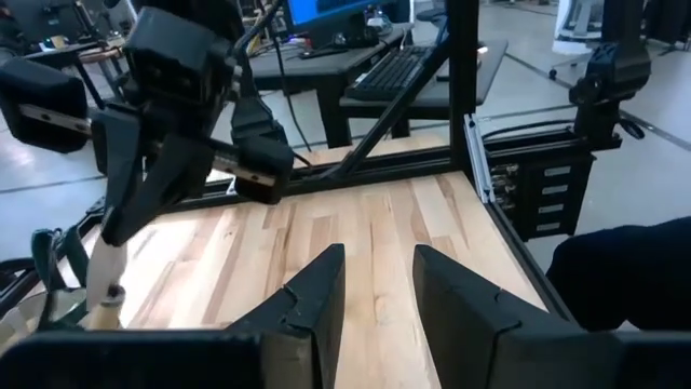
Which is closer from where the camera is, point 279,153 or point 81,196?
point 279,153

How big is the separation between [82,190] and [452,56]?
10.301ft

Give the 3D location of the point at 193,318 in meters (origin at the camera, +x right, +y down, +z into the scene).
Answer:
(-0.200, 0.155, 0.450)

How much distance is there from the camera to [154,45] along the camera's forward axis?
21.3cm

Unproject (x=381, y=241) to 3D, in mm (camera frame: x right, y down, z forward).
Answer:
(50, 65, 524)

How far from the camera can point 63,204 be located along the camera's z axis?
100.16 inches

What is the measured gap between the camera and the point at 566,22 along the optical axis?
12.097 feet

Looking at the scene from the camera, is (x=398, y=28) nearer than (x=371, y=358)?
No

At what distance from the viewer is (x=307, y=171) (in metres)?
0.703

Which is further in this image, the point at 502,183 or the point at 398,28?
the point at 398,28

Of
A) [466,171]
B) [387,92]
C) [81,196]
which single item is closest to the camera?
[466,171]

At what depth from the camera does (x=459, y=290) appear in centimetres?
7.4

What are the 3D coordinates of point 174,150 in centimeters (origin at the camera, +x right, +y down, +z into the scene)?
(-12.1, -3.3, 24.2)

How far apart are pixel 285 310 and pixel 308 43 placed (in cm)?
115.9

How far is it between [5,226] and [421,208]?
3.064 metres

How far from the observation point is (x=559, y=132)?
2.283 feet

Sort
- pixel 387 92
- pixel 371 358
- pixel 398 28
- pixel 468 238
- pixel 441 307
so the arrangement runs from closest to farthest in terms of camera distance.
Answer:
1. pixel 441 307
2. pixel 371 358
3. pixel 468 238
4. pixel 387 92
5. pixel 398 28

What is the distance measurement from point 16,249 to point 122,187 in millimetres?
2696

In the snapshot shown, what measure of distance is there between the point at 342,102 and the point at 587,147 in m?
0.555

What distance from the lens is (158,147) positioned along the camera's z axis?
0.826ft

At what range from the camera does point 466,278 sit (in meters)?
0.081

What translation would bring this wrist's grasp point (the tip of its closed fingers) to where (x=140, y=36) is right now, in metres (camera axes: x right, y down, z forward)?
(-0.137, -0.118, 0.103)

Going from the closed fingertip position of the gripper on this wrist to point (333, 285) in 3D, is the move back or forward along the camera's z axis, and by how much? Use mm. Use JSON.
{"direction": "back", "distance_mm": 33}

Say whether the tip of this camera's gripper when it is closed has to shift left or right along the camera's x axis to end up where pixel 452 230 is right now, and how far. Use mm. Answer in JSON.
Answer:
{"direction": "right", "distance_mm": 146}

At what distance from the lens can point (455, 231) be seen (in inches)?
20.40

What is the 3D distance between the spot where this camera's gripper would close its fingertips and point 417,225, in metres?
0.445

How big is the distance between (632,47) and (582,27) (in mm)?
3930
